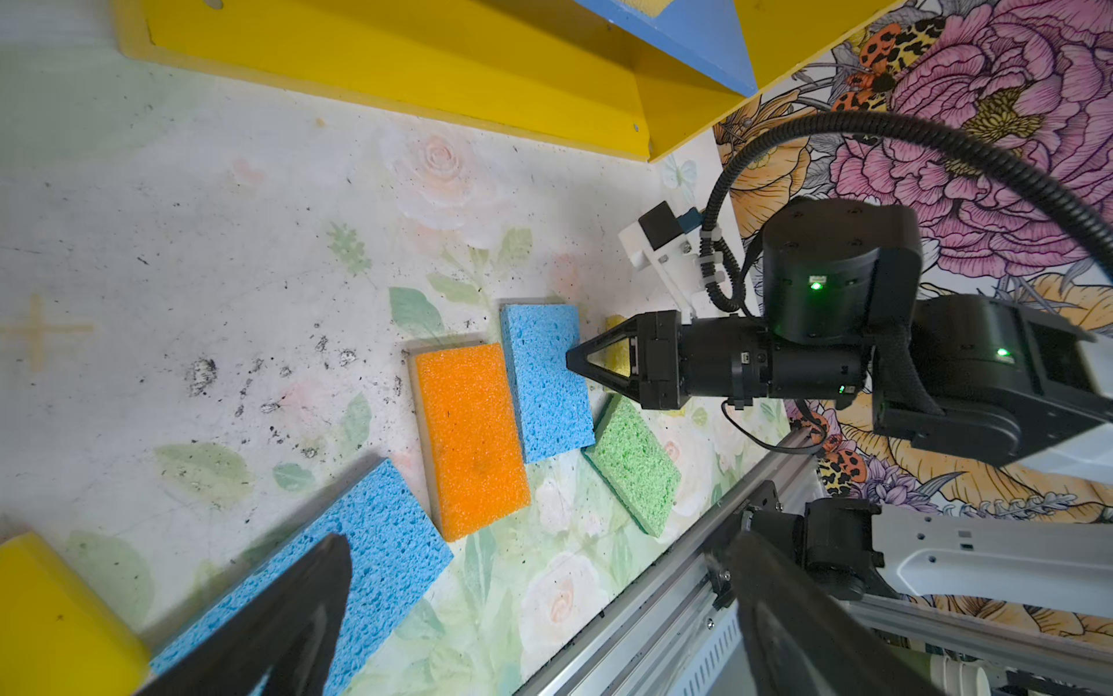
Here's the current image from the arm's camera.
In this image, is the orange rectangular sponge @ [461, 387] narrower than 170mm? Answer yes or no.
Yes
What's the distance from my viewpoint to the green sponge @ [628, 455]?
I'd say 372mm.
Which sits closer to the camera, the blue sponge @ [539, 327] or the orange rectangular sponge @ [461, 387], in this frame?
The orange rectangular sponge, it seems.
